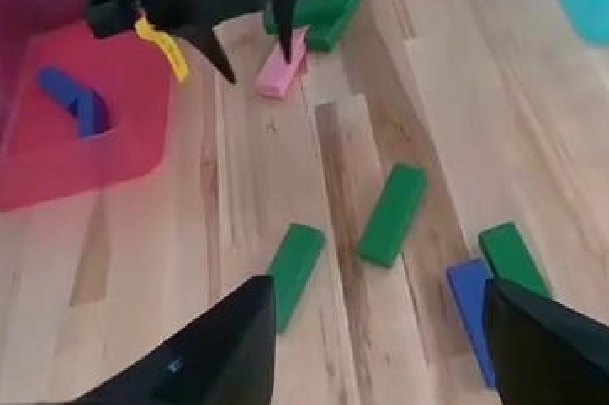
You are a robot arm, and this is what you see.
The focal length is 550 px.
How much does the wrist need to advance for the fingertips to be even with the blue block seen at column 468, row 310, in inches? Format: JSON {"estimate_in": 7.6}
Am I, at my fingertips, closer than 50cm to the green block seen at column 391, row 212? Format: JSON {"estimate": true}
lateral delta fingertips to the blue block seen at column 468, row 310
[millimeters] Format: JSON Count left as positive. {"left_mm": -64}
